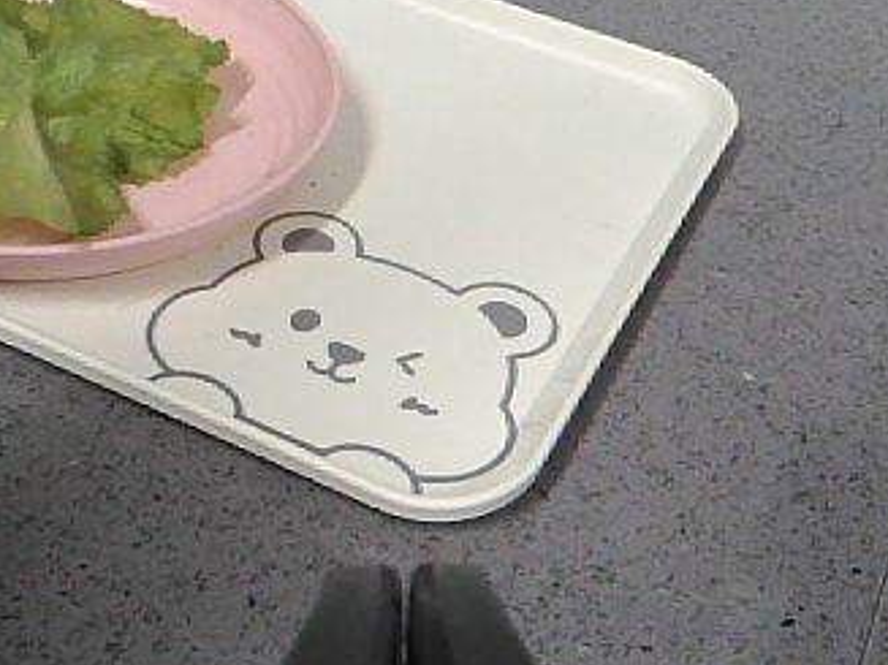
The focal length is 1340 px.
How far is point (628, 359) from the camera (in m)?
0.427
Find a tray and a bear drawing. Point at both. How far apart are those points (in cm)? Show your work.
Tray: pixel (395, 337), depth ≈ 41.7 cm
Bear drawing: pixel (335, 346), depth ≈ 41.1 cm
Offset across the image ≈ 1.8 cm
Depth offset = 41.7 − 41.1 = 0.6 cm
Total distance = √(offset across the image² + depth offset²) = √(1.8² + 0.6²) = 1.9 cm
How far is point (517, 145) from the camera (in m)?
0.507
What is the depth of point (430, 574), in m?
0.112
